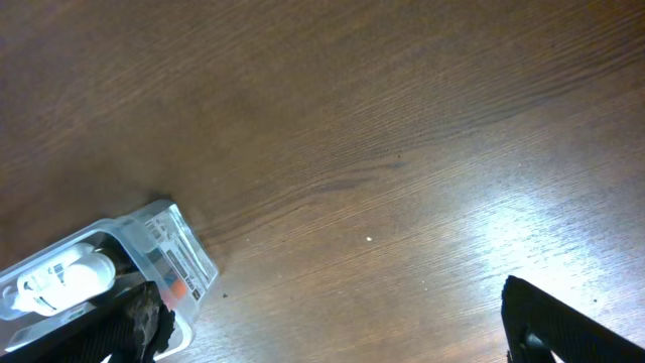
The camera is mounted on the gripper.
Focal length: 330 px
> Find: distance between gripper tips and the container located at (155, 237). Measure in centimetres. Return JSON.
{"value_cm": 25.3}
